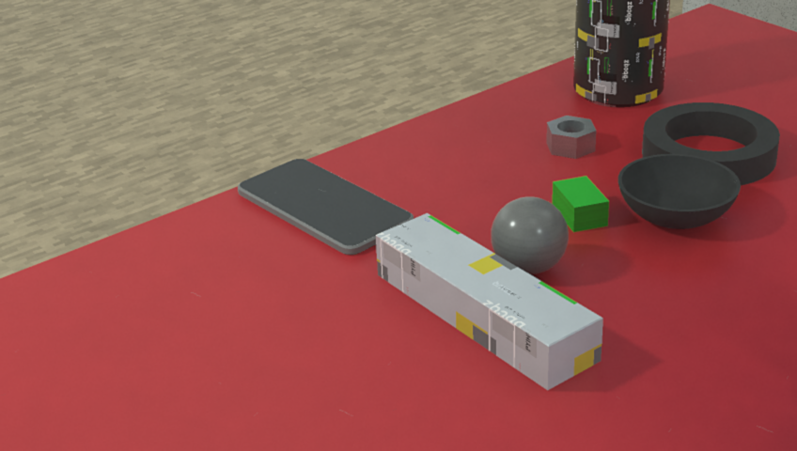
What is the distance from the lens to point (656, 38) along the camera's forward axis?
116.3 cm

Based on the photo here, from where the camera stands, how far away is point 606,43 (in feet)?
3.81

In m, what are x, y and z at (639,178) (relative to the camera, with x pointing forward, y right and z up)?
(1.039, 0.193, 0.037)

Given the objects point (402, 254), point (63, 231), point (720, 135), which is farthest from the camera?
point (63, 231)

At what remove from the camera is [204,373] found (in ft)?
2.84

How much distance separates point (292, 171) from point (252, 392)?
29.0cm

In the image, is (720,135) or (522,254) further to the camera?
(720,135)

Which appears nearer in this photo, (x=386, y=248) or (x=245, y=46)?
(x=386, y=248)

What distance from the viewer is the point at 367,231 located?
1.00 meters

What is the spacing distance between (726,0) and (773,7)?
0.18 meters

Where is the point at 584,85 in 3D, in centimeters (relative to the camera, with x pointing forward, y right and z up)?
(119.7, 17.1, 13.0)

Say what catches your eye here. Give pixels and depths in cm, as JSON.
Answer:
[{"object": "nut", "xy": [570, 136], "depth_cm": 110.1}]

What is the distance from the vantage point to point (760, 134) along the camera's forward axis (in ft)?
3.56

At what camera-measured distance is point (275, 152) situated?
2.63 m

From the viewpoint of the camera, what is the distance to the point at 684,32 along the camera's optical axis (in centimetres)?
134.3

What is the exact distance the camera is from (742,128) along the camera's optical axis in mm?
1115

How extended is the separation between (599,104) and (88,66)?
6.836ft

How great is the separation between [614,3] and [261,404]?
0.52 m
